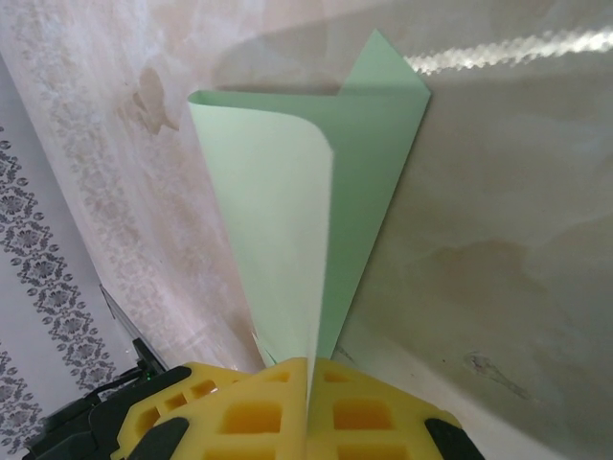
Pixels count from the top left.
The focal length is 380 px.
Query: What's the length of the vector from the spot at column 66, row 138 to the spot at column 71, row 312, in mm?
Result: 411 mm
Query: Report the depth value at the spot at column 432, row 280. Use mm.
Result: 83 mm
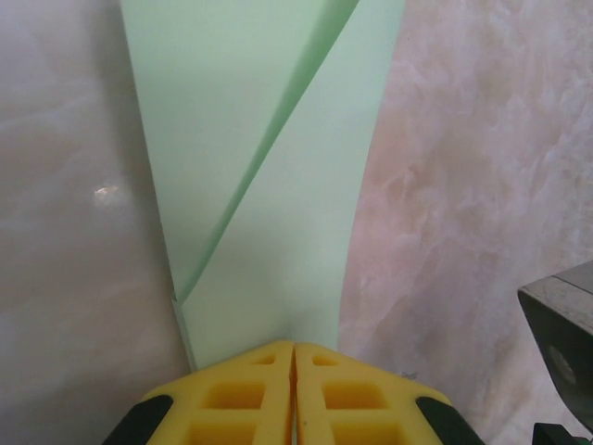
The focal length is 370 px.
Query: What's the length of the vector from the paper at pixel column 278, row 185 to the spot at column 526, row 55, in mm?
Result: 153 mm
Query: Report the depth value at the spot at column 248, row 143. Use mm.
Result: 80 mm
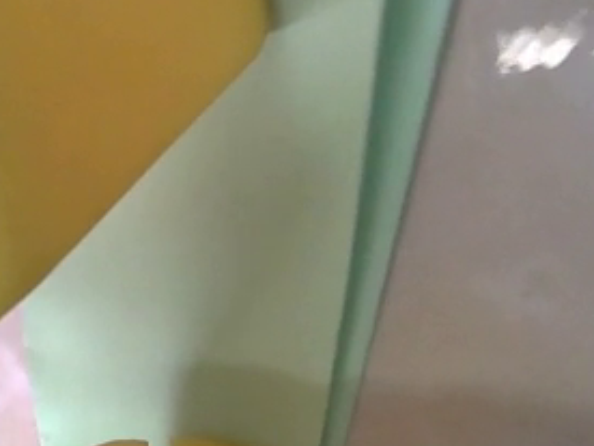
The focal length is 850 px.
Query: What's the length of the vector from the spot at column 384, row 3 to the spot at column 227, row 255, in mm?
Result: 31 mm
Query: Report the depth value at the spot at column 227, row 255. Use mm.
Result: 88 mm
